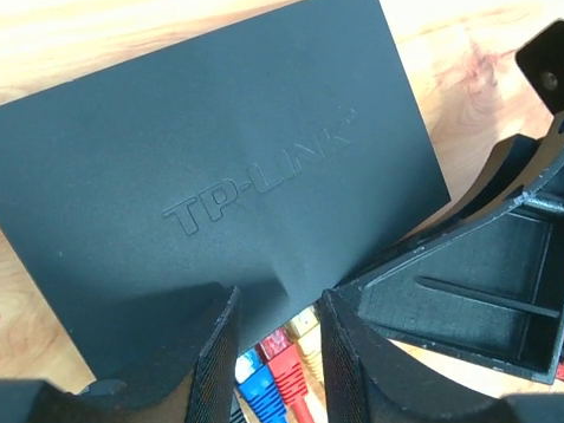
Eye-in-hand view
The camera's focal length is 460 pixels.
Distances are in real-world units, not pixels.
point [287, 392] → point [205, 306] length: 5 cm
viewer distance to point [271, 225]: 16 cm
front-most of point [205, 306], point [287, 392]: point [205, 306]
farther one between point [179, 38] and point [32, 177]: point [179, 38]
